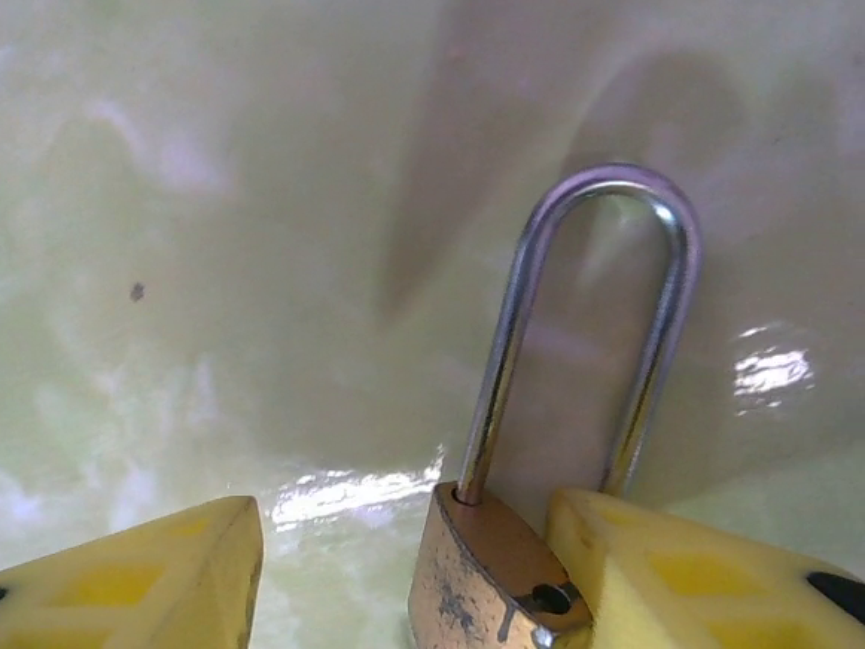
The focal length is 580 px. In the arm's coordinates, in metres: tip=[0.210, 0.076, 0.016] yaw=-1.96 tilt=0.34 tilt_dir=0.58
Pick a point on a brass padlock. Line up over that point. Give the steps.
Brass padlock: at (489, 588)
Going straight down, the gripper lands at: (415, 493)
Offset right in the image ≈ 0.016 m
Offset up in the image ≈ 0.001 m
Image right, in the arm's axes = (cos(yaw), sin(yaw)) = (cos(-1.96), sin(-1.96)) = (-0.379, -0.925)
Image up, in the arm's axes = (-sin(yaw), cos(yaw)) = (0.925, -0.379)
Move = offset right × image right + offset up × image up = 0.016 × (-0.379, -0.925) + 0.001 × (0.925, -0.379) = (-0.005, -0.015) m
Goal = tip + move = (0.210, 0.076) + (-0.005, -0.015) = (0.205, 0.061) m
Distance to move = √((-0.005)² + (-0.015)²) = 0.016 m
Lined up already (within 0.02 m)? 0.016 < 0.02, so yes
